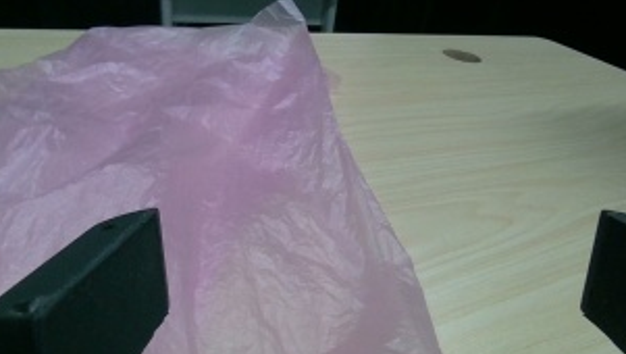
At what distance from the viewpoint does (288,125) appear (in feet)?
1.074

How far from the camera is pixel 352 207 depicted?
0.803ft

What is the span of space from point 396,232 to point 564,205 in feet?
0.430

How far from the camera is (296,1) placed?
2.091 meters

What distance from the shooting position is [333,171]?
280 millimetres

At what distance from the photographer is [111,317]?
73mm

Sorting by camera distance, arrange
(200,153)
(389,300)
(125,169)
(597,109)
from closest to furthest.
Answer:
1. (389,300)
2. (125,169)
3. (200,153)
4. (597,109)

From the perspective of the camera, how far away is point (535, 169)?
1.070 ft

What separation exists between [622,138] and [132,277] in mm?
460

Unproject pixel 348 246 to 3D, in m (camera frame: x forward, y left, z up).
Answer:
(0.222, -0.018, -0.035)

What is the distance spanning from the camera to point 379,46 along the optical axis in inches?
21.36

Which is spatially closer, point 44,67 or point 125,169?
point 125,169

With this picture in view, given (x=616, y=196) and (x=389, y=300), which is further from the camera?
(x=616, y=196)

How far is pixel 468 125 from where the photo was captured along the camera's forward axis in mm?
378

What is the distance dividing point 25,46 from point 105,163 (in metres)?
0.276

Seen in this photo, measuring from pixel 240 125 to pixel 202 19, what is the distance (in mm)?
1836

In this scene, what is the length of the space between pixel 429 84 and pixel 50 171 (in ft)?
1.144

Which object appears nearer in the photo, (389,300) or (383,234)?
(389,300)

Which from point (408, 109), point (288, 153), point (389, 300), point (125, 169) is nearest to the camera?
point (389, 300)

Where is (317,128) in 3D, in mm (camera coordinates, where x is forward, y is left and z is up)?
(325, -3, 35)

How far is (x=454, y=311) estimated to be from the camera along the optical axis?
19.9 centimetres

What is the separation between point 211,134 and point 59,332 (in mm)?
250

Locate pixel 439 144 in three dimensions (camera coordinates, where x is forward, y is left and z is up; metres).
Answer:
(0.340, -0.097, 0.024)
